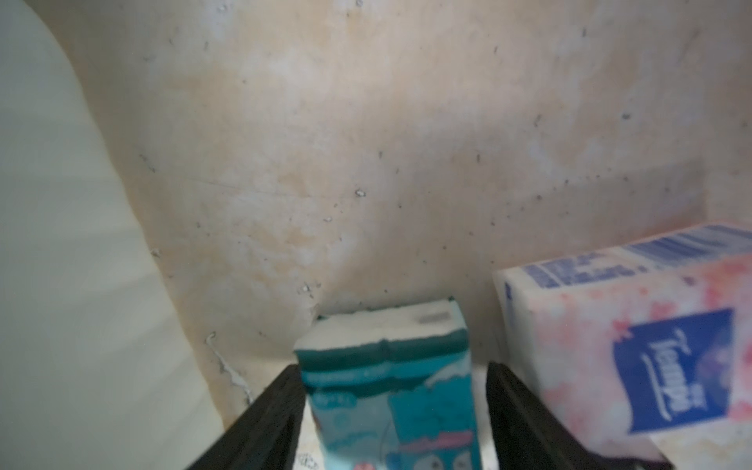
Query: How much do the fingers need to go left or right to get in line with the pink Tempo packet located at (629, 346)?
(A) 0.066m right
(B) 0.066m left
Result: A
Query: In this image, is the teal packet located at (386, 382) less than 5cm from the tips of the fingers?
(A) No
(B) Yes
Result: B
